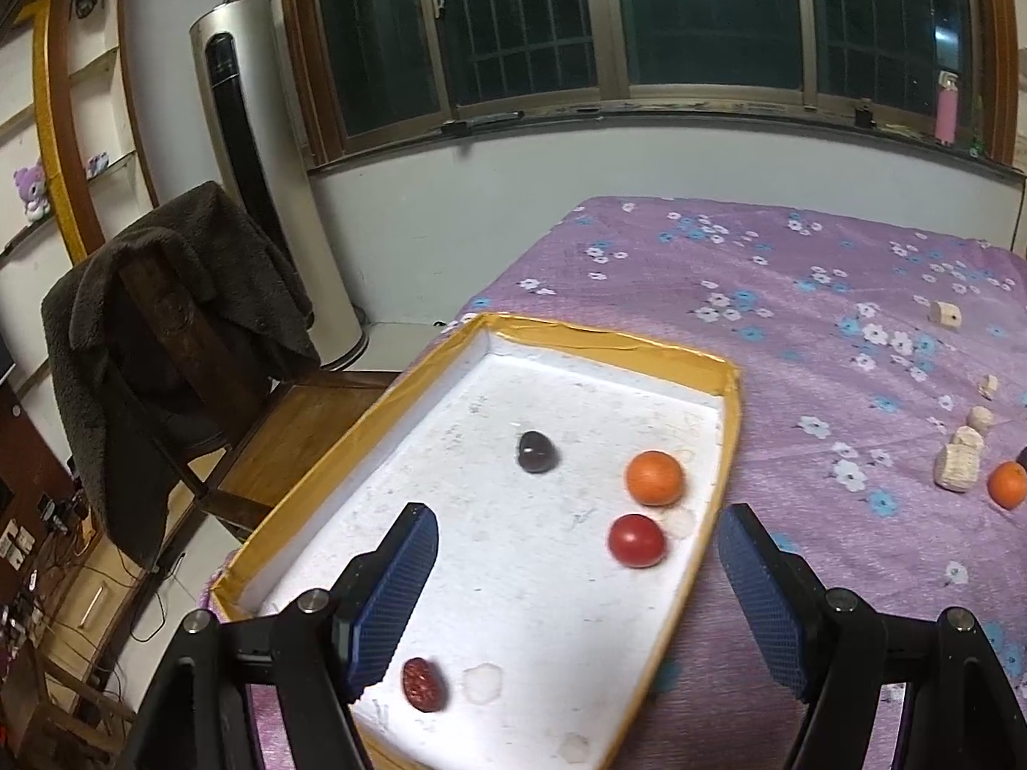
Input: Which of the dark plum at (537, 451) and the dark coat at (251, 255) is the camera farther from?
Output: The dark coat.
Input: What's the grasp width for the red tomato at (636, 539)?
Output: I'd put it at 3.1 centimetres.
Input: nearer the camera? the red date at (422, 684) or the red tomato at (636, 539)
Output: The nearer one is the red date.
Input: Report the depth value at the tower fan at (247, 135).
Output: 106.5 centimetres, roughly.
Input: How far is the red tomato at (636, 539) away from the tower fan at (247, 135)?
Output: About 173.5 centimetres.
